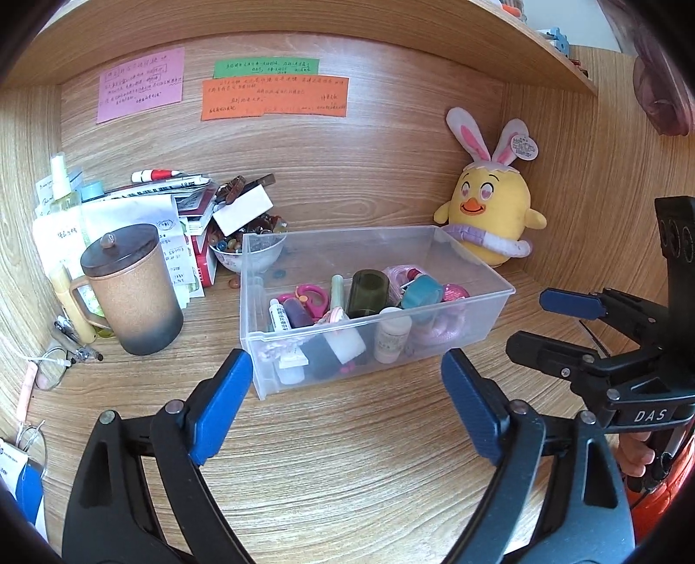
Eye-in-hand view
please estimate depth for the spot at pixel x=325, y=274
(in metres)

Its depth is about 0.341 m.

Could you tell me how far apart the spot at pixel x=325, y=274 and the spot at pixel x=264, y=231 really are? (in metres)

I get 0.097 m.

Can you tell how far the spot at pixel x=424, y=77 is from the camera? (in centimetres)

Looks like 32.8 cm.

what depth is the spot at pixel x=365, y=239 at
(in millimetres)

I'd say 329 mm.

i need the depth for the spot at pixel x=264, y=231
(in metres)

Roughly 0.331 m.

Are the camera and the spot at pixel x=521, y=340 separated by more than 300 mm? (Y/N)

N

